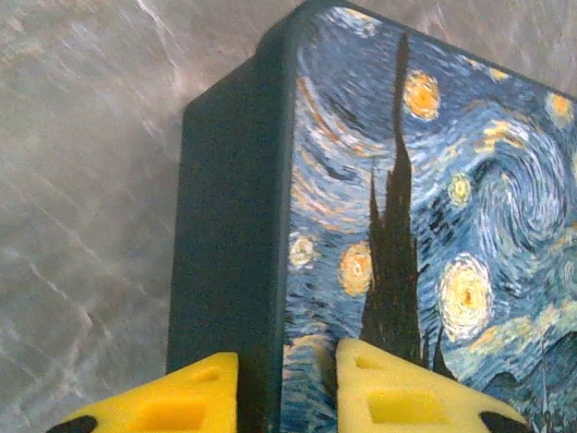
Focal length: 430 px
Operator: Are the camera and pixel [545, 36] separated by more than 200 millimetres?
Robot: yes
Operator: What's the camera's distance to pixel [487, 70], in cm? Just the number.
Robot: 12.1
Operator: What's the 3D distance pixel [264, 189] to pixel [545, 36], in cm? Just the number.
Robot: 28.8
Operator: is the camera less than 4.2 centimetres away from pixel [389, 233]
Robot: no
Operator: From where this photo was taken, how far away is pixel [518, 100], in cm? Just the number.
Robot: 13.0
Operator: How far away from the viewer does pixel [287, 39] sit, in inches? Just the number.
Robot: 3.5
